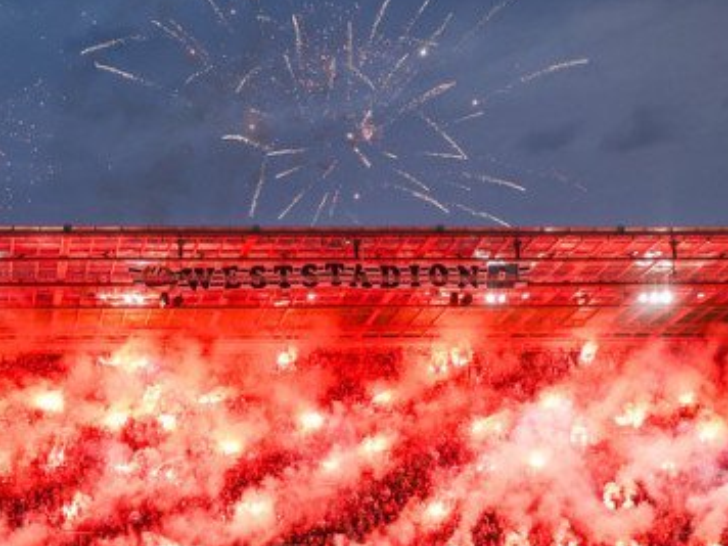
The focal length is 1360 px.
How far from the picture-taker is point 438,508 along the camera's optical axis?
55.0 m

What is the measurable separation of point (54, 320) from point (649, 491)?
83.0 ft

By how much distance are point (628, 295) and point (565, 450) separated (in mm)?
7469

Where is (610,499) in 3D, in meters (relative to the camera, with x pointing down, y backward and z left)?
(9.35, -56.48, -10.10)

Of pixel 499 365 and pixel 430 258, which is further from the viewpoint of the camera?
pixel 499 365

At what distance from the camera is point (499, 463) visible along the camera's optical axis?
5683 centimetres

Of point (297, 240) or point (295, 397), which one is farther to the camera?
point (295, 397)

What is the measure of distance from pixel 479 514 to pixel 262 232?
16.3 metres

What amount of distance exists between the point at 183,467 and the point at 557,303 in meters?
16.7

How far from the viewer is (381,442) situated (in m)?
57.4

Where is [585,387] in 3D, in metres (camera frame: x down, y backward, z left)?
(5.00, -59.90, -9.61)

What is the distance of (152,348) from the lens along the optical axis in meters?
58.0

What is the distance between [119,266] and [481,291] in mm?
13776

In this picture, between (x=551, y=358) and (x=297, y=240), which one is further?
(x=551, y=358)

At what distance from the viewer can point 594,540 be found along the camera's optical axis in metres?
54.9

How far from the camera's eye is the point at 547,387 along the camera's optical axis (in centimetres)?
5958

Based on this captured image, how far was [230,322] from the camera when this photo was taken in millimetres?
55956

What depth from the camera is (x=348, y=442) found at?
188 feet

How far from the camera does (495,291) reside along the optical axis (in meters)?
54.0

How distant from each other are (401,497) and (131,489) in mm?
10979

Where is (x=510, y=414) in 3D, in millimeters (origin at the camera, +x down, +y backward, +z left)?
(6043, -58559, -6222)
